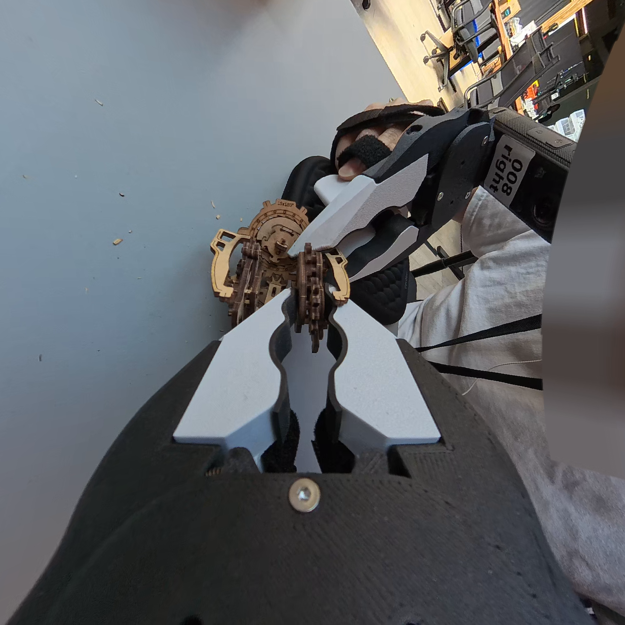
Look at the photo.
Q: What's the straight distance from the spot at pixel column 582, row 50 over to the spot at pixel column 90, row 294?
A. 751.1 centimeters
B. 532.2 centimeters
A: A.
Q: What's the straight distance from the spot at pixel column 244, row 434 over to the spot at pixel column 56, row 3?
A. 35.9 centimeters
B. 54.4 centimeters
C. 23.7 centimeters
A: C.
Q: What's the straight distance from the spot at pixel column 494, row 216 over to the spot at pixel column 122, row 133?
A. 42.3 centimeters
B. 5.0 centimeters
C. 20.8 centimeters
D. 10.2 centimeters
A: A.
